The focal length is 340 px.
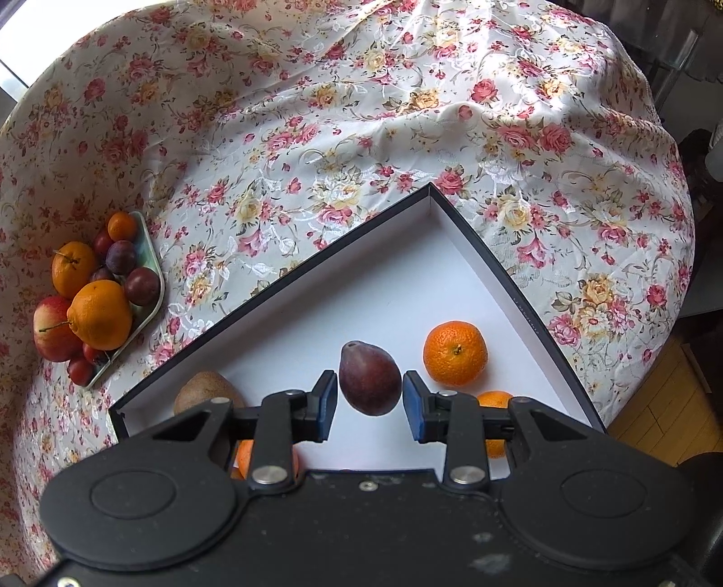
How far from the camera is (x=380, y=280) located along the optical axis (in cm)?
24.2

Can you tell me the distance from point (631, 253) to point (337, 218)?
0.247 m

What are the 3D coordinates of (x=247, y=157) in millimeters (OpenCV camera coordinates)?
(-125, -141, 306)

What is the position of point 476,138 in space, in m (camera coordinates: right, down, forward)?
(0.088, -0.131, 0.249)

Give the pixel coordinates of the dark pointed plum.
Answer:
(369,378)

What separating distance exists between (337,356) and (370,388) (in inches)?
4.40

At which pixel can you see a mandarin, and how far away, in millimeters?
[455,353], 192 millimeters

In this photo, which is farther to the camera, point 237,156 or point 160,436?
point 237,156

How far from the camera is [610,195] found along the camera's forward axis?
22.0 centimetres

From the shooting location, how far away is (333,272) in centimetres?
23.9

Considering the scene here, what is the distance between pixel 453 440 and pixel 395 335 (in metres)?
0.162

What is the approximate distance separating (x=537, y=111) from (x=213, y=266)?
0.293m

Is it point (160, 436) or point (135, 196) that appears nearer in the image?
point (160, 436)

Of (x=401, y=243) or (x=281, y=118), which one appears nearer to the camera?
(x=401, y=243)

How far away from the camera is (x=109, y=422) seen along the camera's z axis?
25.8 cm

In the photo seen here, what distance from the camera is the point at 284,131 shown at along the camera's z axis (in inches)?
12.02

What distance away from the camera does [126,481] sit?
4.4 centimetres

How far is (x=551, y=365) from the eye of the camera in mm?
189

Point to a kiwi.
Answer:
(206, 393)

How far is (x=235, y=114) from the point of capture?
30.7 centimetres
